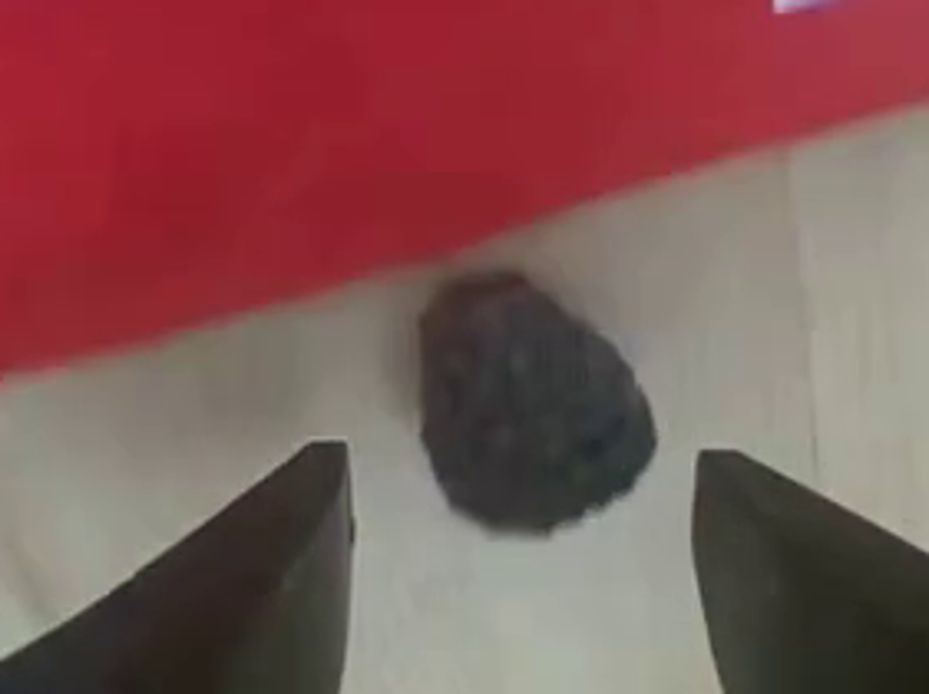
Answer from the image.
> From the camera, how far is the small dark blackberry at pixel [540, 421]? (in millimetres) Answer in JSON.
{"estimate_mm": 111}
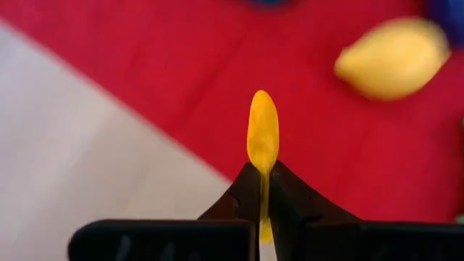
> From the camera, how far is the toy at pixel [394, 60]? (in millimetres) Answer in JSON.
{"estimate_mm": 132}
